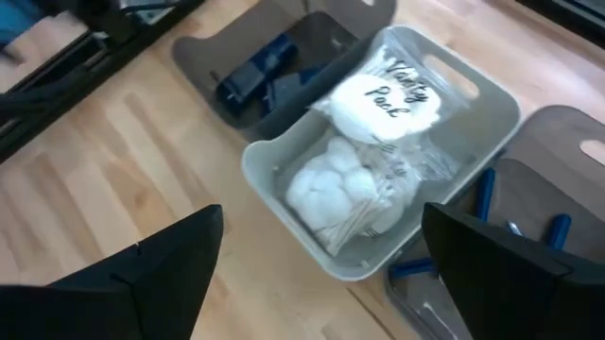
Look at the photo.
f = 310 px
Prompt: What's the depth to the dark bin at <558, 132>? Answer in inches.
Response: roughly 9.5in

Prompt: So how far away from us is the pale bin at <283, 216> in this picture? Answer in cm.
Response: roughly 23.7cm

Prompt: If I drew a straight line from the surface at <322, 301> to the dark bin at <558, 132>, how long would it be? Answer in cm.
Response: roughly 24.1cm

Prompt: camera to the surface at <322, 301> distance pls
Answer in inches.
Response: roughly 11.2in

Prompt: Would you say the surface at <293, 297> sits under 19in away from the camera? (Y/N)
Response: Y

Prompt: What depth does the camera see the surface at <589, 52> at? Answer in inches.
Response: roughly 12.5in

